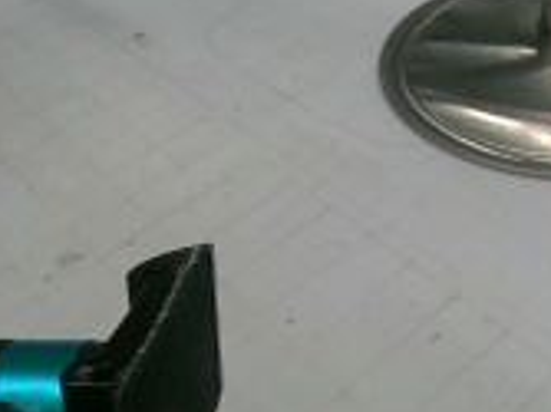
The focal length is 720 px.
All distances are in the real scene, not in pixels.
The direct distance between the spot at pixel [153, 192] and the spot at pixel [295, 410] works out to 0.110 m.
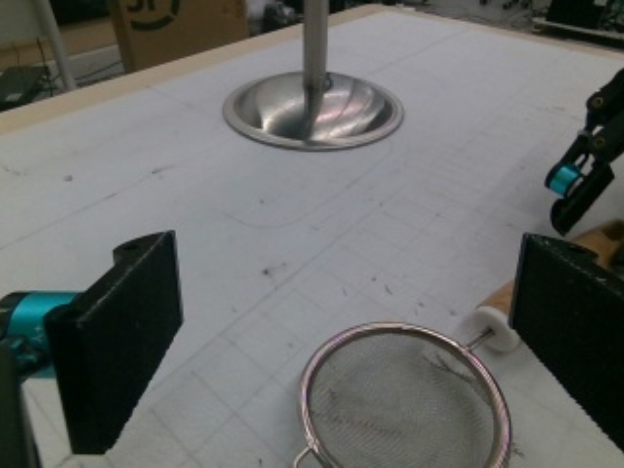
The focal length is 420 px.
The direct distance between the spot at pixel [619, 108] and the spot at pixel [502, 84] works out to 0.214 m.
